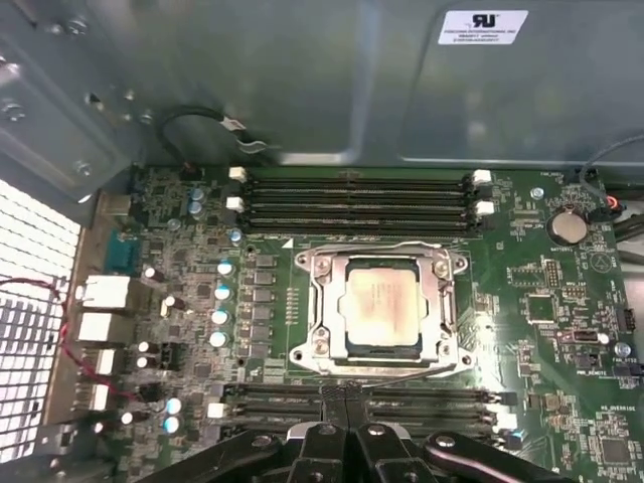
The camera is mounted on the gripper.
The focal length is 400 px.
What's the depth of pixel column 121, row 397 in this frame? Round it. Answer in a sentence.

From the look of it, pixel column 121, row 397 is 8in from the camera.

Now determine: pixel column 421, row 58 or pixel column 216, row 423, which is farther from the camera? Answer in a sentence.

Of pixel column 421, row 58 and pixel column 216, row 423, the one sitting further away is pixel column 216, row 423.

How far is pixel column 431, row 331 from where the picture was taken? Round it. Answer in a sentence.

Along the camera's viewing axis, pixel column 431, row 331 is 9in out.

How far is pixel column 437, row 371 from pixel column 121, row 397? Round it. Answer in a sentence.

Taking depth into account, pixel column 437, row 371 and pixel column 121, row 397 are 7in apart.

Who's farther from the camera here, pixel column 106, row 138 or pixel column 229, row 136? Answer in a sentence.

As for pixel column 106, row 138 and pixel column 229, row 136, the farther away is pixel column 229, row 136.

Estimate the distance between the camera and pixel column 437, row 371. Round it. Tell me briefly.

The camera is separated from pixel column 437, row 371 by 9in.

I'd like to know the distance between pixel column 229, row 136 and pixel column 106, row 138. Round it. Answer in a sentence.

The distance from pixel column 229, row 136 to pixel column 106, row 138 is 3in.

